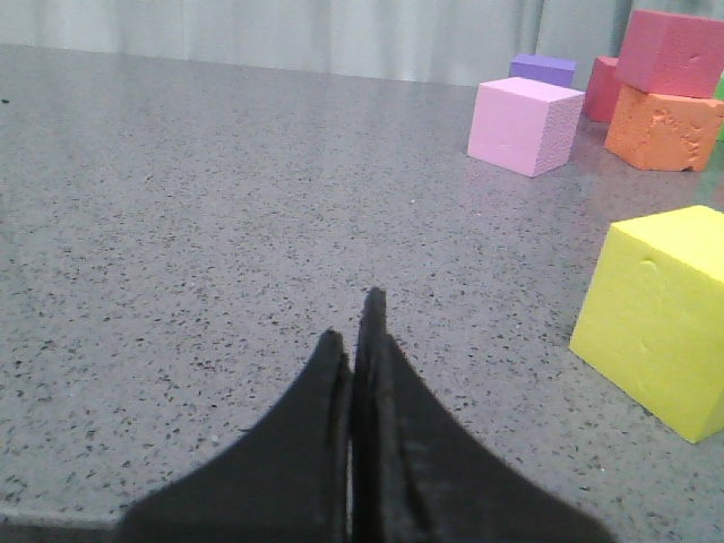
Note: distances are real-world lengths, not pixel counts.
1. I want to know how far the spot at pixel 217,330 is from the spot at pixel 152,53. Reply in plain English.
Around 59.7 centimetres.
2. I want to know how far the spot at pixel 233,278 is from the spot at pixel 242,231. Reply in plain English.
Around 5.1 centimetres.
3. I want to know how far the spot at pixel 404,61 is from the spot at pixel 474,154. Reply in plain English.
Around 30.5 centimetres.
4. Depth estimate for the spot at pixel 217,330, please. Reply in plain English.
Roughly 23.5 centimetres.
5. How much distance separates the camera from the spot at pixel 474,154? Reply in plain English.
Around 46.8 centimetres.
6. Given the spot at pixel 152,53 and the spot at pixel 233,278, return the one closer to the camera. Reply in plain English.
The spot at pixel 233,278, it seems.
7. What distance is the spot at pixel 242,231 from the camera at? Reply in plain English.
It's roughly 31.7 centimetres from the lens.
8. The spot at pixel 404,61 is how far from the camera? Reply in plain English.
Estimated at 72.2 centimetres.
